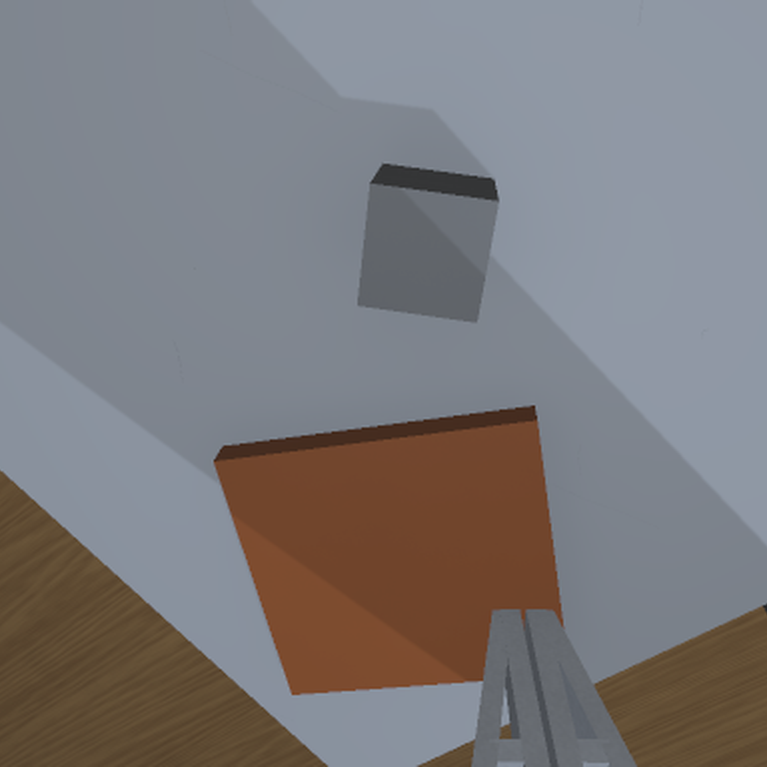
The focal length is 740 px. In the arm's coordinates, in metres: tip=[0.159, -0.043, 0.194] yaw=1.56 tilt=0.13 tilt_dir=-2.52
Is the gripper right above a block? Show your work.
Block: pixel (428, 242)
Spot straight below the gripper: (496, 369)
Error right in the image ≈ -0.021 m
Error up in the image ≈ 0.047 m
Image right, in the arm's axes = (cos(yaw), sin(yaw)) = (cos(1.56), sin(1.56)) = (0.011, 1.000)
Image up, in the arm's axes = (-sin(yaw), cos(yaw)) = (-1.000, 0.011)
Move = error right × image right + error up × image up = -0.021 × (0.011, 1.000) + 0.047 × (-1.000, 0.011) = (-0.047, -0.020) m
Target = tip + move = (0.159, -0.043) + (-0.047, -0.020) = (0.112, -0.063) m
Length of the move = √((-0.047)² + (-0.020)²) = 0.051 m
Lined up (within 0.02 m)? 0.051 ≥ 0.02, so no
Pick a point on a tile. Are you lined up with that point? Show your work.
Tile: pixel (394, 546)
Spot straight below the gripper: (496, 369)
Error right in the image ≈ -0.030 m
Error up in the image ≈ -0.060 m
Image right, in the arm's axes = (cos(yaw), sin(yaw)) = (cos(1.56), sin(1.56)) = (0.011, 1.000)
Image up, in the arm's axes = (-sin(yaw), cos(yaw)) = (-1.000, 0.011)
Move = error right × image right + error up × image up = -0.030 × (0.011, 1.000) + (-0.060) × (-1.000, 0.011) = (0.060, -0.031) m
Target = tip + move = (0.159, -0.043) + (0.060, -0.031) = (0.219, -0.074) m
Length of the move = √(0.060² + (-0.031)²) = 0.068 m
Lined up (within 0.02 m)? 0.068 ≥ 0.02, so no
